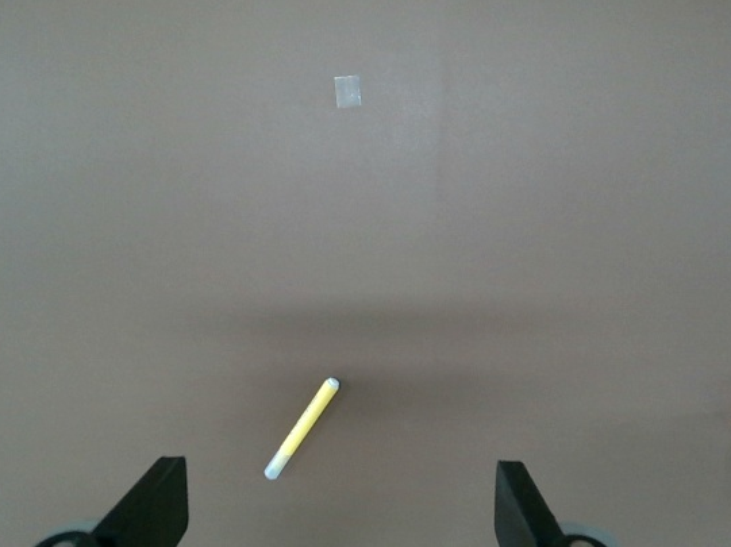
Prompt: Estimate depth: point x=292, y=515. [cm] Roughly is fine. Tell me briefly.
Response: Point x=292, y=515 has a depth from the camera of 59 cm.

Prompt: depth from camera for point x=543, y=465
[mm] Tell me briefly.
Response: Point x=543, y=465 is at a depth of 562 mm.

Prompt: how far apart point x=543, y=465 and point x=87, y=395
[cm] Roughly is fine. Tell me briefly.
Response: The 3D distance between point x=543, y=465 and point x=87, y=395 comes to 51 cm.

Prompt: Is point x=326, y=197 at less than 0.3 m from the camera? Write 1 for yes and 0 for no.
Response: 0

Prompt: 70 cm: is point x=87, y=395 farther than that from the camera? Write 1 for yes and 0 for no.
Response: 0

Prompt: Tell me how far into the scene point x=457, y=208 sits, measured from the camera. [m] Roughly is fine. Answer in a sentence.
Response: From the viewpoint of this photo, point x=457, y=208 is 0.53 m away.

